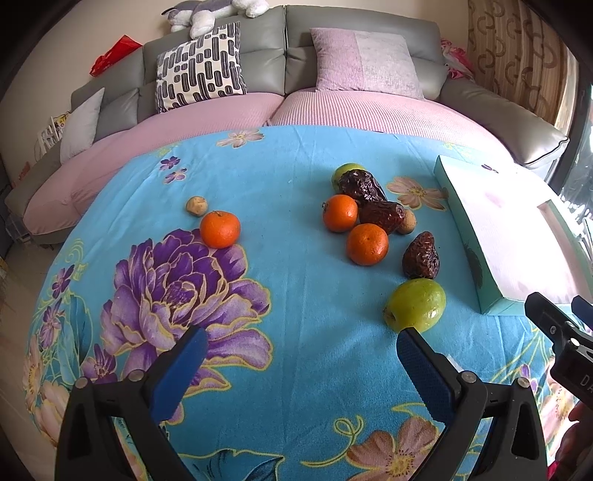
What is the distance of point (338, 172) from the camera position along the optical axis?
24.0 cm

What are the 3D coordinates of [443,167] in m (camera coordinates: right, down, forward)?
(0.186, -0.122, 0.235)

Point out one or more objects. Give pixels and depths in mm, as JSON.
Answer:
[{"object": "smooth round green fruit", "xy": [414, 303], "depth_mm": 135}, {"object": "wrinkled dark-brown dates", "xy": [421, 255], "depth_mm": 162}]

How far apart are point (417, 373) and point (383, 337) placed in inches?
2.70

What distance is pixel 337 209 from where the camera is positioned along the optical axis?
0.198 m

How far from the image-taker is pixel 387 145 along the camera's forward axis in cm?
33.2

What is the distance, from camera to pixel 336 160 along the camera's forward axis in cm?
30.0

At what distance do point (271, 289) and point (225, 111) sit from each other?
0.611 meters

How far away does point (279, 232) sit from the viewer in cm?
21.5

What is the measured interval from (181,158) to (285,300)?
1.087 feet

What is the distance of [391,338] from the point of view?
0.487 ft

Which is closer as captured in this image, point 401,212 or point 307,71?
point 401,212

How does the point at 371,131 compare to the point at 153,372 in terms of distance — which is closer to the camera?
the point at 153,372

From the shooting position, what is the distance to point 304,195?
251 mm

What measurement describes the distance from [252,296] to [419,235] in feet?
0.517

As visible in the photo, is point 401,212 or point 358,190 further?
point 358,190

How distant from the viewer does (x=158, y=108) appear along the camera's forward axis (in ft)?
2.076

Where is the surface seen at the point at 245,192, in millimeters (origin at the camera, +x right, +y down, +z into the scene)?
(-66, -82, 259)
